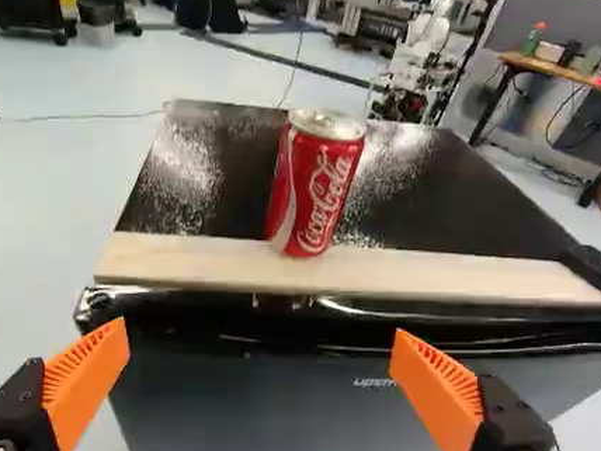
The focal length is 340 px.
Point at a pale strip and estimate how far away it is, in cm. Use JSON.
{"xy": [462, 274], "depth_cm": 29.1}
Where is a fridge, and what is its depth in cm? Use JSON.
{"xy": [264, 446], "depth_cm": 36.0}
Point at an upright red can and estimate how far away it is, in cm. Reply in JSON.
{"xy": [316, 184], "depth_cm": 23.4}
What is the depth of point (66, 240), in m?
1.37
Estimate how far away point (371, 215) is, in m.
0.35
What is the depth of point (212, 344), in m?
0.24
